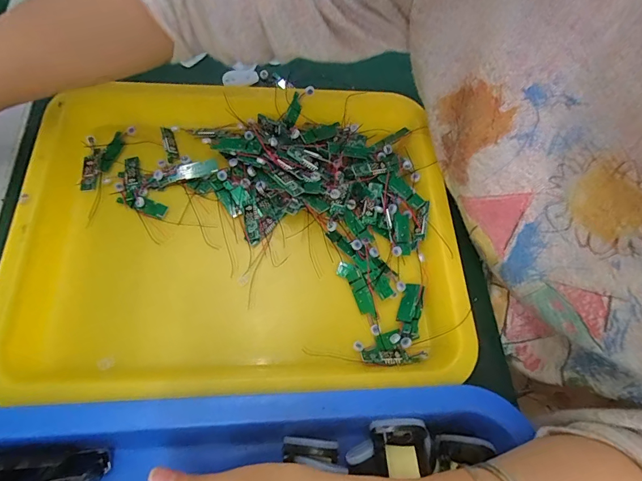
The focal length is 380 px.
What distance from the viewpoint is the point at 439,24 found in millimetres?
230

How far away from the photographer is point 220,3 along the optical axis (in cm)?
23.2

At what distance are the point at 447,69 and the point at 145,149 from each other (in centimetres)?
25.4

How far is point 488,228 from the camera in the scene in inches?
10.84

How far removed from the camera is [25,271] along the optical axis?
0.26 m

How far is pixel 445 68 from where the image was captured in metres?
0.25

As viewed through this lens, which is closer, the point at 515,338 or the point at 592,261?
the point at 592,261

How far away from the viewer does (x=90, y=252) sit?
28.6 centimetres

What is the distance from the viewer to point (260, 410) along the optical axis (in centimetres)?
23.4

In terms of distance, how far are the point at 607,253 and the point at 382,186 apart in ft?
0.53

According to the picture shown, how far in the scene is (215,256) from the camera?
30.6 cm

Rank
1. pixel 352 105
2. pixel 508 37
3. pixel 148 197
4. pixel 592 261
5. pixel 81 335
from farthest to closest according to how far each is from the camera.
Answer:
pixel 352 105 > pixel 148 197 > pixel 81 335 > pixel 592 261 > pixel 508 37

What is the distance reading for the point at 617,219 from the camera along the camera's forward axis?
211mm

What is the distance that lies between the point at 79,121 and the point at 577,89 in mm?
372

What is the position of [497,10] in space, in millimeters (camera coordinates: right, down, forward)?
(90, -119, 202)

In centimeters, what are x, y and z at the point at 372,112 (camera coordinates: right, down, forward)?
(4.7, -11.9, 35.9)

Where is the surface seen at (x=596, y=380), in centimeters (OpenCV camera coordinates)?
(17.4, 8.9, 24.9)

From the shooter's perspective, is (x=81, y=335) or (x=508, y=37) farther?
(x=81, y=335)

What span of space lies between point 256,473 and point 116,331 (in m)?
0.15

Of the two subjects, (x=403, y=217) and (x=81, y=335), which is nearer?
(x=81, y=335)

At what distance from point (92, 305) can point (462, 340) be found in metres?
0.27

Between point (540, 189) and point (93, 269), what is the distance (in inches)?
12.37

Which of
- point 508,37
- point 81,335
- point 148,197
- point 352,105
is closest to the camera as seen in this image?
point 508,37
